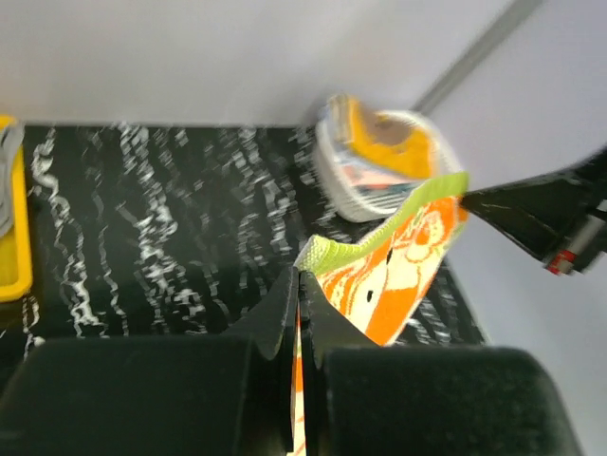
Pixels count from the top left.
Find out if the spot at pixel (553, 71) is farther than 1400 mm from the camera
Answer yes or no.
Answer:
No.
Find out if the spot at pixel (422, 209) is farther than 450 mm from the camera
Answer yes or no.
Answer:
No.
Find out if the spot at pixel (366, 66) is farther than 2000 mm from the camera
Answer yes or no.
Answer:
No.
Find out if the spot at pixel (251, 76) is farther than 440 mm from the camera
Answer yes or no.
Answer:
Yes.
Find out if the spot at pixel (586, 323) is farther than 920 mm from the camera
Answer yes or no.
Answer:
No.
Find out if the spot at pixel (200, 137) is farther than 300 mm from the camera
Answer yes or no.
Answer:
Yes.
